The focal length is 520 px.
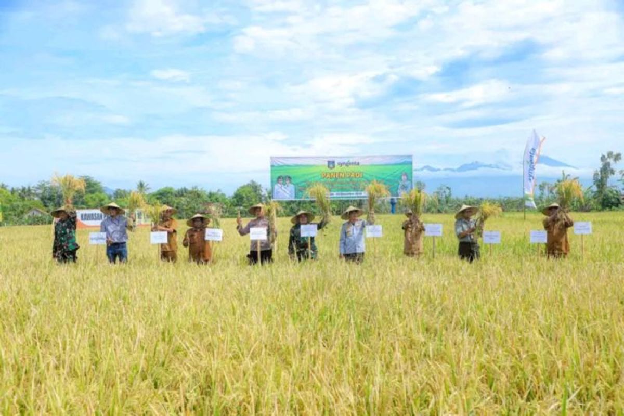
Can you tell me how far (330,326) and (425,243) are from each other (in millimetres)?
9113

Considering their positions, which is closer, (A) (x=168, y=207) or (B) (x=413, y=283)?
(B) (x=413, y=283)

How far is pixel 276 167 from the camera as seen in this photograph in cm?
3192

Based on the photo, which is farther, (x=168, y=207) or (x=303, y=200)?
(x=303, y=200)

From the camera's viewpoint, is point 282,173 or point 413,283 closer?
point 413,283

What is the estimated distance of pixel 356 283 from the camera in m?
5.64

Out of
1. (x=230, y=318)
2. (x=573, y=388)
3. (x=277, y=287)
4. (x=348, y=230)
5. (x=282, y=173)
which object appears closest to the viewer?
(x=573, y=388)

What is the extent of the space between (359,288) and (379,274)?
1.00 meters

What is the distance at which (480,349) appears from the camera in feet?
10.9

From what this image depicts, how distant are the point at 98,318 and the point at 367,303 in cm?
233

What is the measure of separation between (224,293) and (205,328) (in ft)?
4.43

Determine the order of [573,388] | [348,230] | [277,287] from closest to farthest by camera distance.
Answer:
[573,388]
[277,287]
[348,230]

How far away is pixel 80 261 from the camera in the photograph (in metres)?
8.62

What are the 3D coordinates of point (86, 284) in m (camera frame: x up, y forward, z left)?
(-0.88, 5.98, 2.59)

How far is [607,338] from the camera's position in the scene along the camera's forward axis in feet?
11.5

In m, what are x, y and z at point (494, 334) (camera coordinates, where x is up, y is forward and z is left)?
(-0.92, 3.80, -1.33)

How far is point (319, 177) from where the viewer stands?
33219 millimetres

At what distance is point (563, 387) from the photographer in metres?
2.77

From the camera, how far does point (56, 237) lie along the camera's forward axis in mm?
8930

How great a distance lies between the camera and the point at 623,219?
67.1 ft

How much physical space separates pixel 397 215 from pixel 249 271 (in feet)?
86.8

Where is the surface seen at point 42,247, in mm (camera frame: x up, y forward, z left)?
(-1067, 13930, 7217)

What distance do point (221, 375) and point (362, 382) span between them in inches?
31.9
